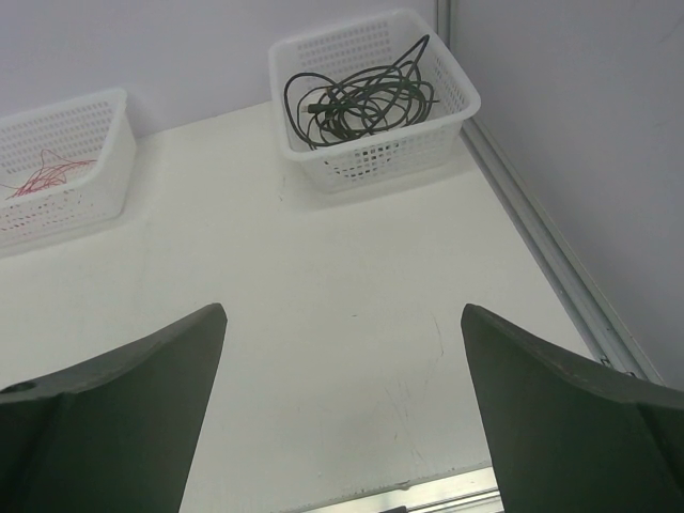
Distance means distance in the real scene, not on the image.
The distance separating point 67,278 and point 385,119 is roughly 552 mm.
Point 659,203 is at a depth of 373 mm.
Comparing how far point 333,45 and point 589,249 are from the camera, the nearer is point 589,249.
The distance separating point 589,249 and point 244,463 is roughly 452 mm.
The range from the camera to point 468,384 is 418 mm.
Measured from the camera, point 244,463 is 411 mm away.
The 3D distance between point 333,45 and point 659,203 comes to 588 mm.
